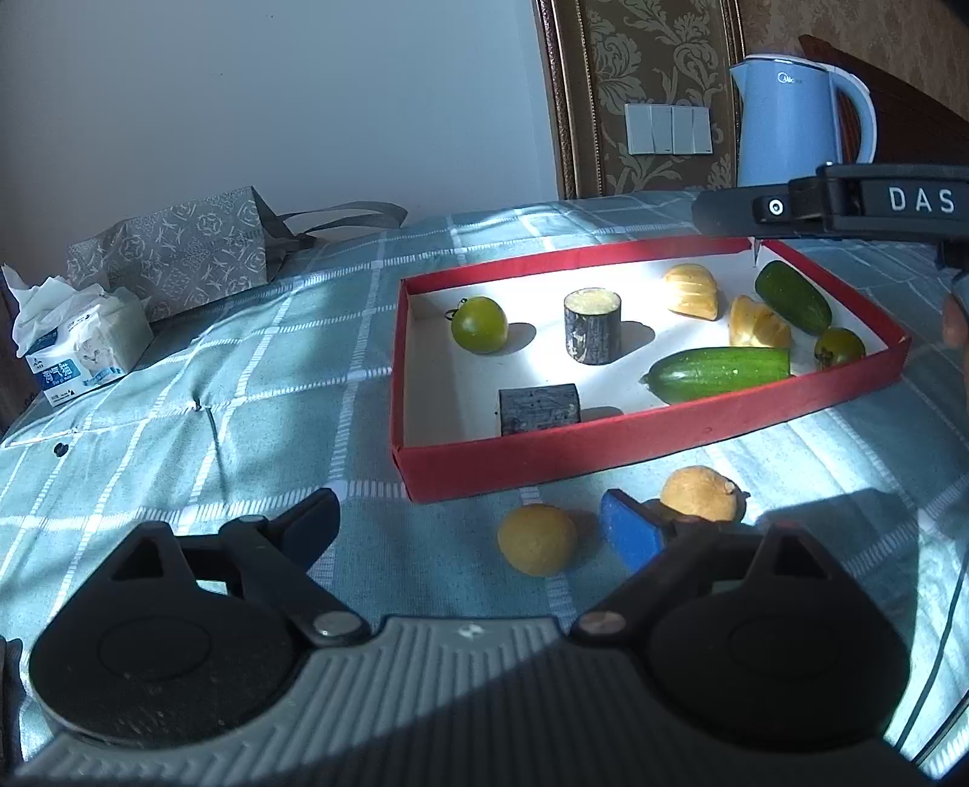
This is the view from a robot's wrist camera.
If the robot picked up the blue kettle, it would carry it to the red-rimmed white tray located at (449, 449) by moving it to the left in the frame.
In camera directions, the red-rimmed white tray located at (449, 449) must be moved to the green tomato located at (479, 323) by 0.013 m to the right, 0.061 m up and 0.095 m forward.
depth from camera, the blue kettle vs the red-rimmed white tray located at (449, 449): farther
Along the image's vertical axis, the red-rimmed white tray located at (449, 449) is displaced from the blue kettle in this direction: down.
